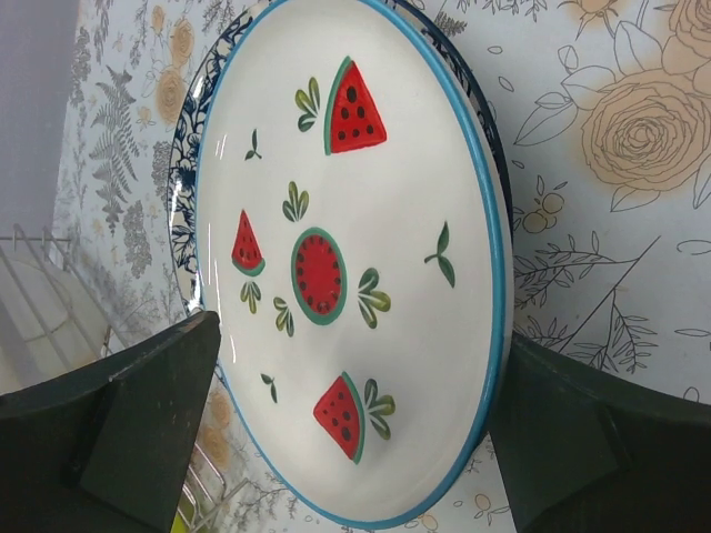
Should the end effector go left or right so it's aligned with the dark-blue patterned plate near column 188, row 189? left
Euclidean distance, fingertips → the white watermelon plate near column 344, row 221 (centimetres)? A rough figure will do. Digits only. 5
How far is the dark-blue patterned plate near column 188, row 189 in front of your fingers, counting only the gripper's forward direction (centimetres)? A rough figure will do. Digits only. 12
